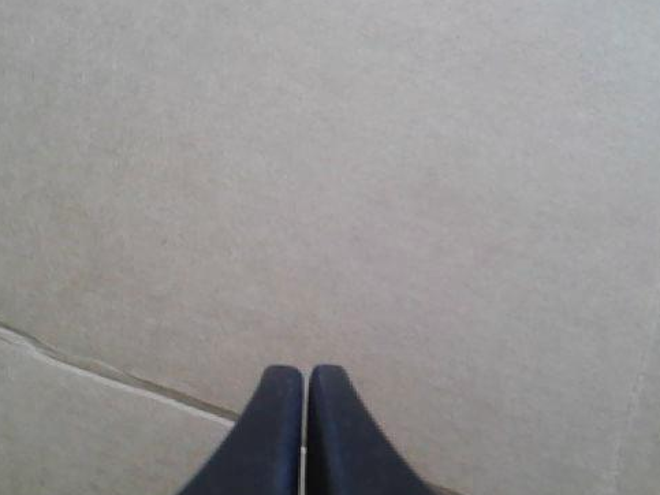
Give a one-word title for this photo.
Cardboard

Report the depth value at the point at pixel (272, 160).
27.7 cm

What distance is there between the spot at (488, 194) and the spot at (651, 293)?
7.0 cm

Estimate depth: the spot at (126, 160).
27.3 cm

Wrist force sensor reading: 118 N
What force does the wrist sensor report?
118 N

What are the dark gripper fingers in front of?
The dark gripper fingers are in front of a plain, cardboard-like surface.

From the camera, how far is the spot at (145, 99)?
28.3 cm

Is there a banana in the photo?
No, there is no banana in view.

